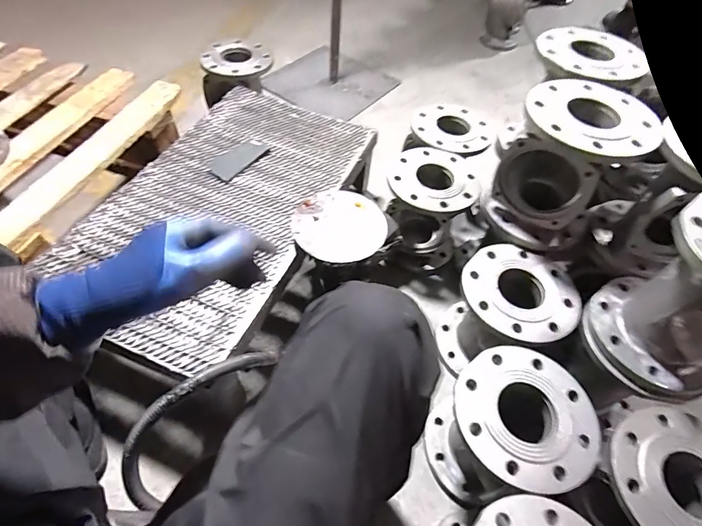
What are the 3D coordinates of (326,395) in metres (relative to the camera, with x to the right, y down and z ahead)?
(-0.019, 0.103, 0.308)

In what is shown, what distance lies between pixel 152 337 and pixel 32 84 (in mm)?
827

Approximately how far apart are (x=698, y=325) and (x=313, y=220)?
1.876ft

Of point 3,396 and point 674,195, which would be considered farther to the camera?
point 674,195

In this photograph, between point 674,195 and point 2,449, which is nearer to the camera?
point 2,449

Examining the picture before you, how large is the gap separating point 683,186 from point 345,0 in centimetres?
120.9

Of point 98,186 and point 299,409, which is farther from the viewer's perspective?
point 98,186

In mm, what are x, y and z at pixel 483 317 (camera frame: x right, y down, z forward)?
(217, 90, 645)

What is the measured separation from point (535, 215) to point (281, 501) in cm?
61.3

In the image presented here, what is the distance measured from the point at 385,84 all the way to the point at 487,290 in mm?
990

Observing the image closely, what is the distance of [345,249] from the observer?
2.218ft

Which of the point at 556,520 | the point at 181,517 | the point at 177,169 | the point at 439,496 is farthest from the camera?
the point at 177,169

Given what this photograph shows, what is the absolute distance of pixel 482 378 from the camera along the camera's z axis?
58.0 cm

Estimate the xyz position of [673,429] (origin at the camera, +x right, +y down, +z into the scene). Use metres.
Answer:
(0.444, 0.229, 0.541)

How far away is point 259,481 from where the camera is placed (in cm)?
29.6

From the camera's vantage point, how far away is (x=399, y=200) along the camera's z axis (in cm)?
83.6

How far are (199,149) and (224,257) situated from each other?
0.639m

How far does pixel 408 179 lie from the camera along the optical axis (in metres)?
0.823

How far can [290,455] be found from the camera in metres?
0.300

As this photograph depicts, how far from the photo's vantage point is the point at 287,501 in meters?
0.291

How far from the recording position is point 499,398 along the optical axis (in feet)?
1.853

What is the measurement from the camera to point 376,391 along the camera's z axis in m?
0.312

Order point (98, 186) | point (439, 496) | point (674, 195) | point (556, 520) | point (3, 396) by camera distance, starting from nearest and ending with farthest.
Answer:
point (3, 396), point (556, 520), point (674, 195), point (439, 496), point (98, 186)
